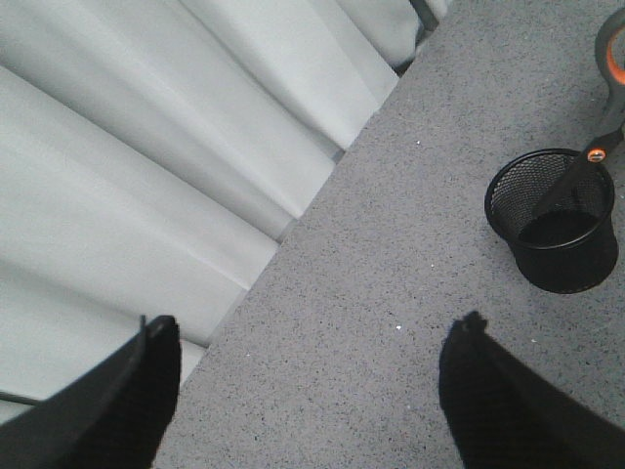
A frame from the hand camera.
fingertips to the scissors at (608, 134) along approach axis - 22.7 cm
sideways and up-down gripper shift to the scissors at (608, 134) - 20.3 cm to the right; 0.8 cm up
